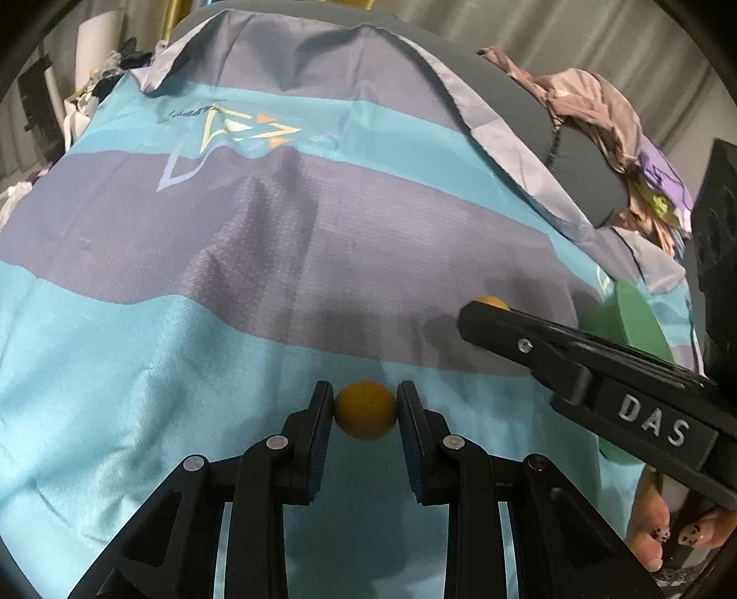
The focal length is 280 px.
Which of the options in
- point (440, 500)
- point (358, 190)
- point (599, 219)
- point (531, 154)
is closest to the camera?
point (440, 500)

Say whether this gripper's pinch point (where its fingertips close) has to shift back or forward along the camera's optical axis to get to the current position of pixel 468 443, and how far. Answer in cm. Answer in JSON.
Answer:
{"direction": "back", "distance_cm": 5.5}

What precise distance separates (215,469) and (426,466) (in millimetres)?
62

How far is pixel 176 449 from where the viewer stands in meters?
0.097

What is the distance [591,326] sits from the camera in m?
0.210

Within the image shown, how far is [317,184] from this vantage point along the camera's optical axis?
212mm

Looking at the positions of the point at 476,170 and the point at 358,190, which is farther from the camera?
the point at 476,170

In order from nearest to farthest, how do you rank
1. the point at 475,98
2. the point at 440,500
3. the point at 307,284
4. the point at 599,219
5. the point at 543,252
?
the point at 440,500 → the point at 307,284 → the point at 543,252 → the point at 475,98 → the point at 599,219

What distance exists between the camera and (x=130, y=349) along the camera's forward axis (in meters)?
0.104

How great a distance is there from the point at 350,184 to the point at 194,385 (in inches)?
7.46

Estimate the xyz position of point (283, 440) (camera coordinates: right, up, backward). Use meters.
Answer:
(-0.025, -0.038, -0.078)

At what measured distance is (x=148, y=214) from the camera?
0.528 feet

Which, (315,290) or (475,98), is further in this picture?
(475,98)

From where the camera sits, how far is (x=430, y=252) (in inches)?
8.94

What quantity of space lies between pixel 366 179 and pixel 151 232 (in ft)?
0.583

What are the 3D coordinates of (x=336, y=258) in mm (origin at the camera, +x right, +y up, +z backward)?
(-22, 40, -198)

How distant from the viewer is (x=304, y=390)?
145 mm

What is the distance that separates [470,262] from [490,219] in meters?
0.058

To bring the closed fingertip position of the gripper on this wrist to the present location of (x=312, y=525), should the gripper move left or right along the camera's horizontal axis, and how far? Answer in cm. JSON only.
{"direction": "left", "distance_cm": 2.6}

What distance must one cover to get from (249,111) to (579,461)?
1.689ft

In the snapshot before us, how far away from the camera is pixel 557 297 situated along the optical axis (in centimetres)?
22.5

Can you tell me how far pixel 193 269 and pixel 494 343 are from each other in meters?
0.148

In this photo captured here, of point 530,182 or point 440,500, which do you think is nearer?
point 440,500

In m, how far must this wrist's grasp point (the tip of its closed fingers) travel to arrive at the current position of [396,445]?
0.041

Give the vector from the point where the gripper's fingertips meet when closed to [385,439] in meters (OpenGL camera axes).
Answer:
(0.010, -0.032, -0.013)

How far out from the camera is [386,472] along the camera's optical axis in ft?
0.438

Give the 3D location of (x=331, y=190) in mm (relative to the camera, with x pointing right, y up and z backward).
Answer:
(-29, 103, -215)
